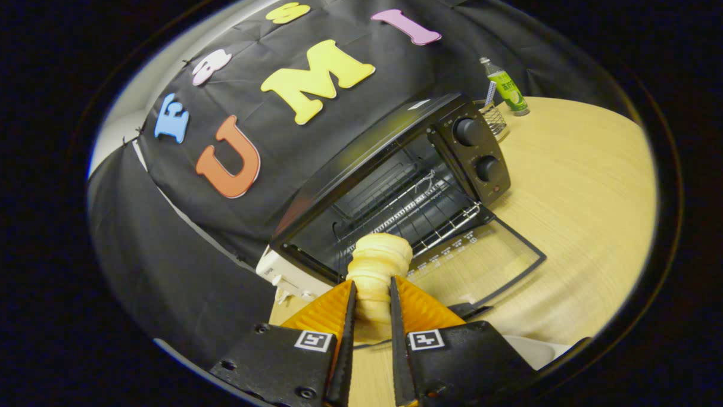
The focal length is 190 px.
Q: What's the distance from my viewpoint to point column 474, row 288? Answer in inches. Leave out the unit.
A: 7.5
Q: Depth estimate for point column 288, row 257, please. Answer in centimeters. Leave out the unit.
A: 24.7
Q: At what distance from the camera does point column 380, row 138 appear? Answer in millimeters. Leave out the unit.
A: 246
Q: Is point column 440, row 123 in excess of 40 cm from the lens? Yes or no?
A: no
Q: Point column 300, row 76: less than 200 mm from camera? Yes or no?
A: no
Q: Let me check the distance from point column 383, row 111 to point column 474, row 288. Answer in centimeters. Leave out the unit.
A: 61.5
